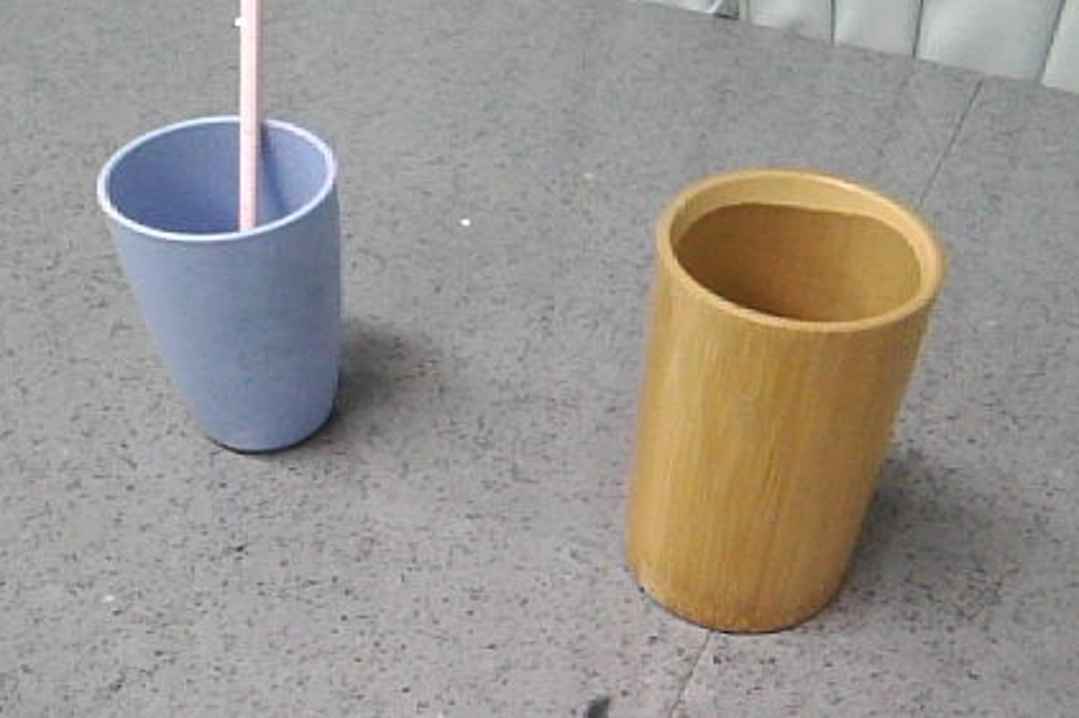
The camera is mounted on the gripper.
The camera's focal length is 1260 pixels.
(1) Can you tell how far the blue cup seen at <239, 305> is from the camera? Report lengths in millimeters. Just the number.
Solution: 420
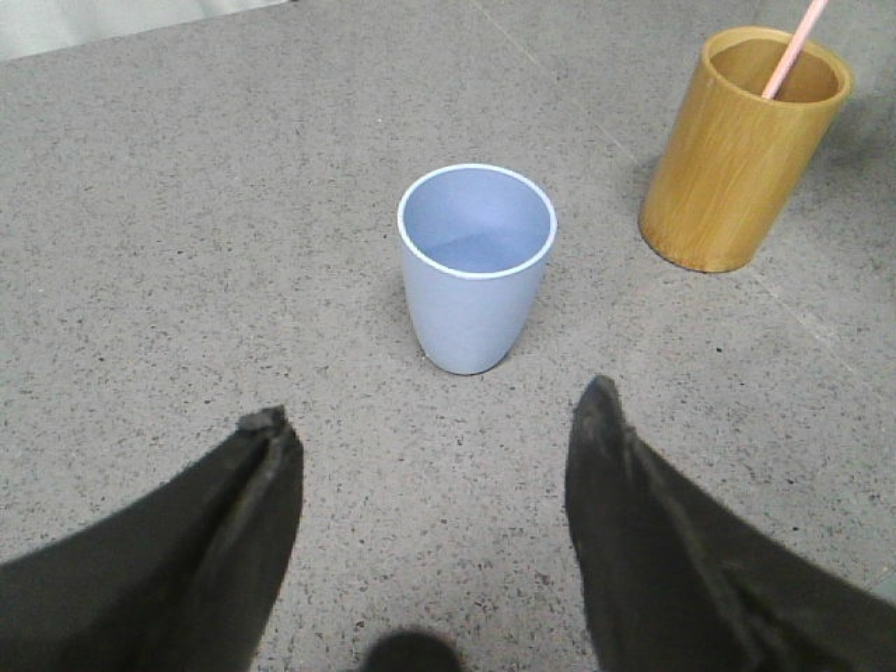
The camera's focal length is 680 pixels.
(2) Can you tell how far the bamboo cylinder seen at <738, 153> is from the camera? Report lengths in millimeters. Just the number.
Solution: 386
